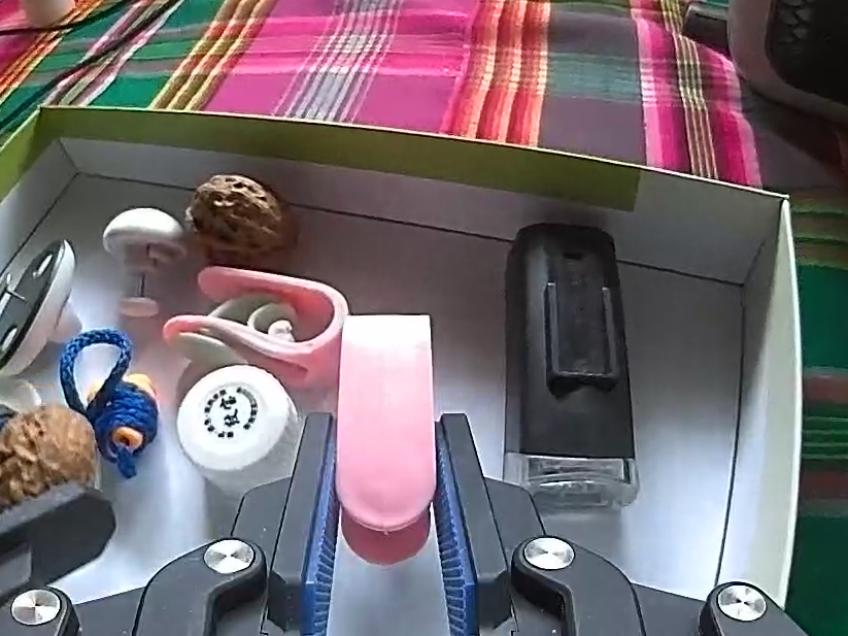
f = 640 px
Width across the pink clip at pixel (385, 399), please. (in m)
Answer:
Around 0.017 m
